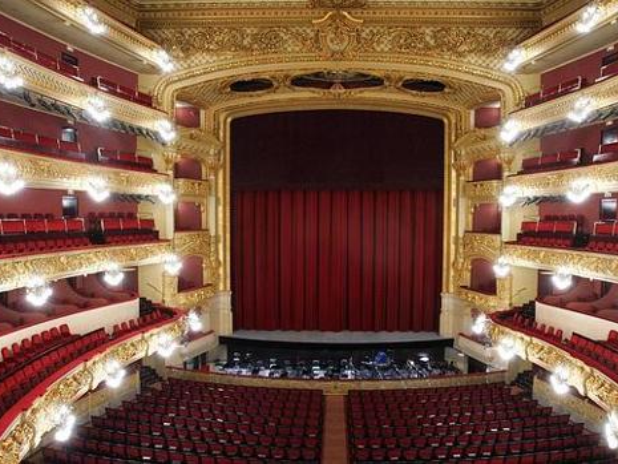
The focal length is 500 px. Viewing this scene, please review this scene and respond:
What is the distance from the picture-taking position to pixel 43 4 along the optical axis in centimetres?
1134

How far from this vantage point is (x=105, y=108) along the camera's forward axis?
43.9ft

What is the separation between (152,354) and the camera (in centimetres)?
1452

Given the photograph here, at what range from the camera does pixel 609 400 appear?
28.2 ft

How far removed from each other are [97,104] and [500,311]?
1247 cm

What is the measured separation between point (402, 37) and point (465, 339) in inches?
390

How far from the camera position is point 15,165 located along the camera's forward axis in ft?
35.3

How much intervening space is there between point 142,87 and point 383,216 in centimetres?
936

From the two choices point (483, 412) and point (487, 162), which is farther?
point (487, 162)

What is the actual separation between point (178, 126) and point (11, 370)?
924cm

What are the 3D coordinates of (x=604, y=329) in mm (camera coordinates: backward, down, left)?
(-11276, 2257, -6863)

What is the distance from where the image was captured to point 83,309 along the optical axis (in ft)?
42.0

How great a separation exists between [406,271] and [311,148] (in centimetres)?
577

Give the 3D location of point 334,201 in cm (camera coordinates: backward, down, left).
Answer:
(-1873, -115, -96)

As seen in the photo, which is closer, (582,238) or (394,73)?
(582,238)

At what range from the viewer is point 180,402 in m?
11.7

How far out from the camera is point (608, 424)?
8.44 m

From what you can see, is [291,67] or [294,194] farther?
[294,194]

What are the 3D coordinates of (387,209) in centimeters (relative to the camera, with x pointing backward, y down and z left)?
(-1859, -85, -296)

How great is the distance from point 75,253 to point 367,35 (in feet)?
32.1

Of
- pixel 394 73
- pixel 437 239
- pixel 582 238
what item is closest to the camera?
pixel 582 238

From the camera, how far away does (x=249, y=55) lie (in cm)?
1473

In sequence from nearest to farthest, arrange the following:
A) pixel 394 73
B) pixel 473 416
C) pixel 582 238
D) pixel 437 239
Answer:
pixel 473 416, pixel 582 238, pixel 394 73, pixel 437 239
